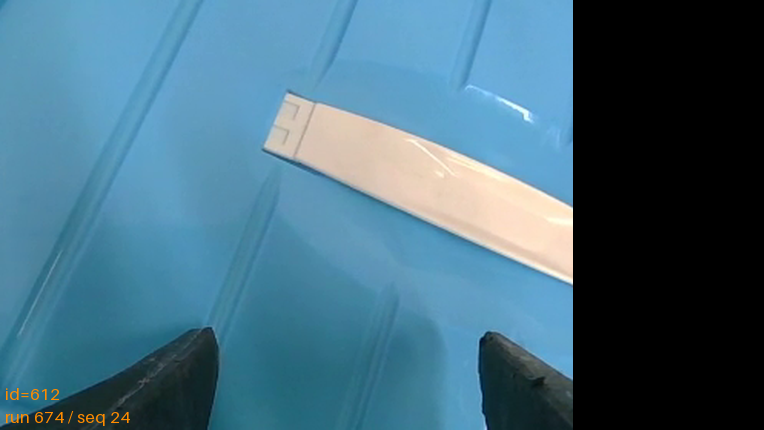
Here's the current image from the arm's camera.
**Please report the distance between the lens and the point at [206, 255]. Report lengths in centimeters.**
About 15.9 centimeters.

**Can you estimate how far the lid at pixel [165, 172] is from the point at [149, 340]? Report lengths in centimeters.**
About 4.4 centimeters.

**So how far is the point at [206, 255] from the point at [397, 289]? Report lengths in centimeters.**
About 5.3 centimeters.

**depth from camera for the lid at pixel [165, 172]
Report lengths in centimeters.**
About 16.3 centimeters.

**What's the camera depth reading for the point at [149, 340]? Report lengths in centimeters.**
About 14.9 centimeters.

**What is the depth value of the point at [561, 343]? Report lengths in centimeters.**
About 17.0 centimeters.

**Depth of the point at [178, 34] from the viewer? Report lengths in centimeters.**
About 17.6 centimeters.

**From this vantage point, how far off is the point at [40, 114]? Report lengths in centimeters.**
About 16.1 centimeters.

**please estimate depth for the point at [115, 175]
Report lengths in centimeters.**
About 16.0 centimeters.

